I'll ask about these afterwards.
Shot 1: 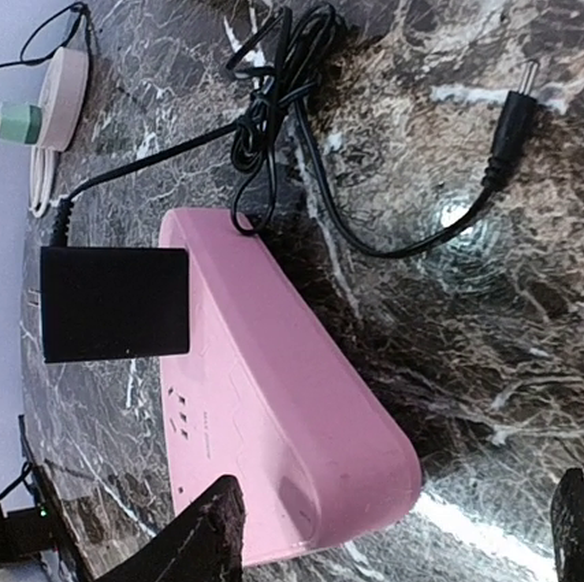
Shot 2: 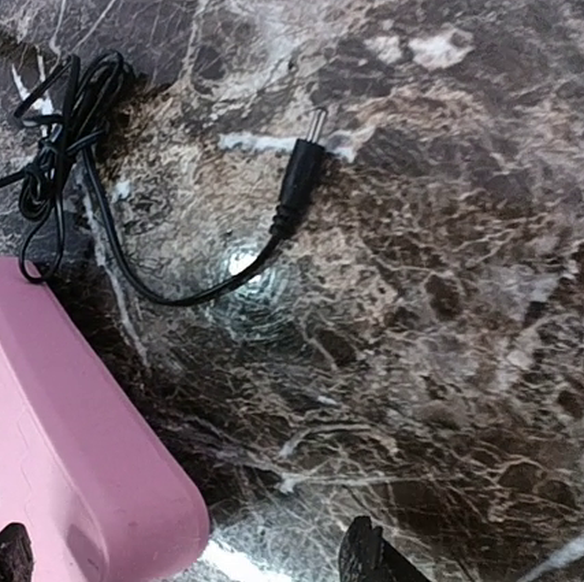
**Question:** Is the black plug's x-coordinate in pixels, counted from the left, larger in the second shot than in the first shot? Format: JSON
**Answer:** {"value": "no"}

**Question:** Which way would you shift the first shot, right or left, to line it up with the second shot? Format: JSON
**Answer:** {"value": "left"}

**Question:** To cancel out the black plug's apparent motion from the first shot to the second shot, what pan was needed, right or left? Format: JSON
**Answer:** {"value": "left"}

